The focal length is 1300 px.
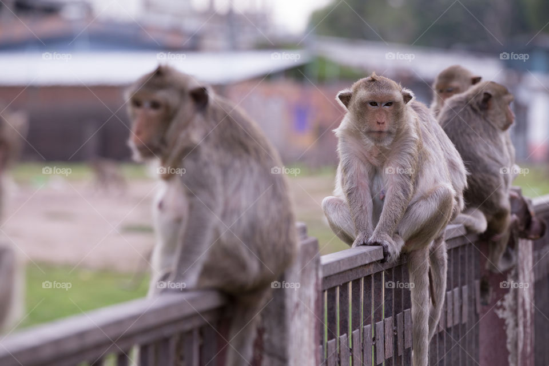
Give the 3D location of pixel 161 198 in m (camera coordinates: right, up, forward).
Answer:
(-0.53, -0.07, 6.14)

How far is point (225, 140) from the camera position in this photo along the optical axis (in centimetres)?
560

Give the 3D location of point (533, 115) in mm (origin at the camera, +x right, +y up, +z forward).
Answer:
(11082, 2902, 55656)

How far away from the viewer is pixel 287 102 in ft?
152

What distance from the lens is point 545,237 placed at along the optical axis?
10477 mm

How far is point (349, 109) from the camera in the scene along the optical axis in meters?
7.64

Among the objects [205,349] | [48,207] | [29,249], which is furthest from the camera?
[48,207]

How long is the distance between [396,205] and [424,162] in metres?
0.49

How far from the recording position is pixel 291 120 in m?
46.5

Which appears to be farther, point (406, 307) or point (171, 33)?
point (171, 33)

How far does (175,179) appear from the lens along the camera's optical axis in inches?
225

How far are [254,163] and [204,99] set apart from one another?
45cm

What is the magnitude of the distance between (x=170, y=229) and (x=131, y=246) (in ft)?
63.8

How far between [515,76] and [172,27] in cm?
1747

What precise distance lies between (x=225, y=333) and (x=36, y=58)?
4753cm

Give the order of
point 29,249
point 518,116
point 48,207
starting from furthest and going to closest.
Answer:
1. point 518,116
2. point 48,207
3. point 29,249

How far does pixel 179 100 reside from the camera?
5852 mm

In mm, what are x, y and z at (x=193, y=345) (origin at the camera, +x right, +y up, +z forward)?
(-254, -507, 4051)

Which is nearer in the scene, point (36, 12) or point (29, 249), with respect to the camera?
point (29, 249)

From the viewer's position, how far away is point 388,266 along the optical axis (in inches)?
250

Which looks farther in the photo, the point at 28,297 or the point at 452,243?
the point at 28,297

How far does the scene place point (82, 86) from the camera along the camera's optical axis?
144 feet

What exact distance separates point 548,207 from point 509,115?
37.6 inches
